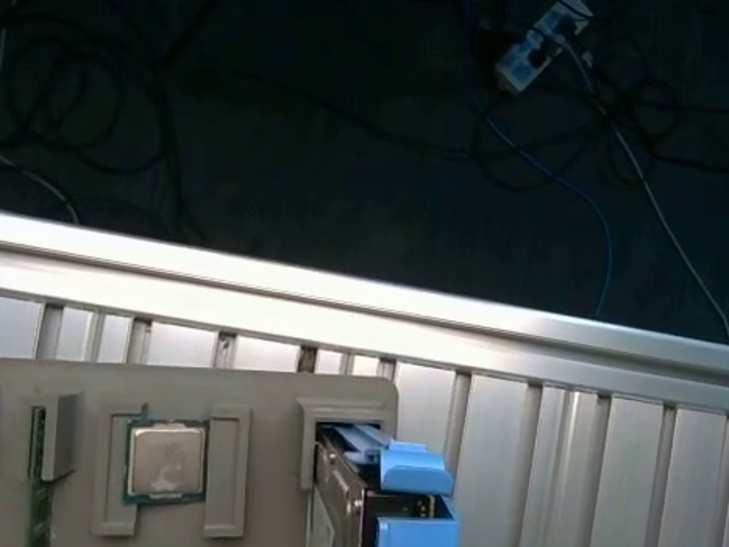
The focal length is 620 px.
Q1. In which direction, left or right, would the processor chip need to slide to be horizontally centred in this wrist-camera image?
(A) left
(B) right
A1. (B) right

Q2. Does the width of the processor chip fall short of 0.066 meters?
(A) Yes
(B) No
A2. (A) Yes

